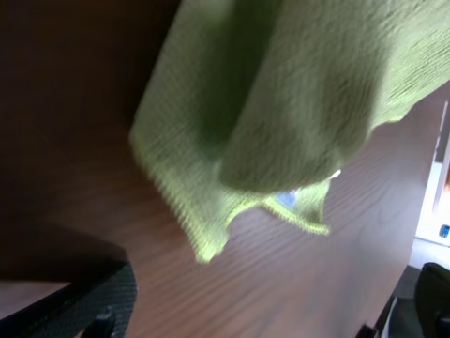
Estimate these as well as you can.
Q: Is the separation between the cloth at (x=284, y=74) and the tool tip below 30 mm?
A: no
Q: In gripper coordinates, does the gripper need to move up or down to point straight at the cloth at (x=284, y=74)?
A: up
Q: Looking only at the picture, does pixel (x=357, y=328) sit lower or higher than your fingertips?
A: lower
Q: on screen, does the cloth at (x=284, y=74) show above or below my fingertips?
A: above
